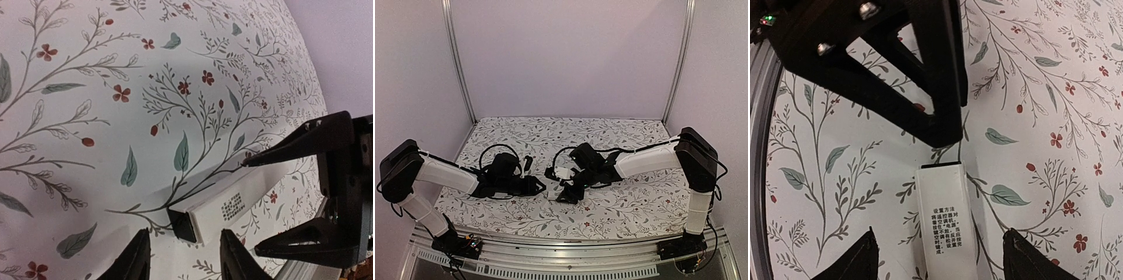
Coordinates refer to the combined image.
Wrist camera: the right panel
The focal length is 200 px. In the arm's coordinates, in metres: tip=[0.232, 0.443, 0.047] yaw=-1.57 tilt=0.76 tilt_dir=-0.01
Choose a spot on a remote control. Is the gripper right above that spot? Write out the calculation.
Remote control: at (945, 224)
Spot straight below the gripper: (940, 237)
Offset right in the image: about 0.004 m
Offset up in the image: about 0.007 m
Image right, in the arm's axes = (cos(yaw), sin(yaw)) = (cos(-1.57), sin(-1.57)) = (0.001, -1.000)
Image up, in the arm's axes = (-sin(yaw), cos(yaw)) = (1.000, 0.001)
Move = offset right * image right + offset up * image up = 0.004 * (0.001, -1.000) + 0.007 * (1.000, 0.001) = (0.007, -0.004) m
Goal = tip + move = (0.232, 0.443) + (0.007, -0.004) = (0.239, 0.439) m
Distance to move = sqrt(0.007^2 + (-0.004)^2) = 0.008 m
Lined up (within 0.02 m)? 0.008 < 0.02, so yes
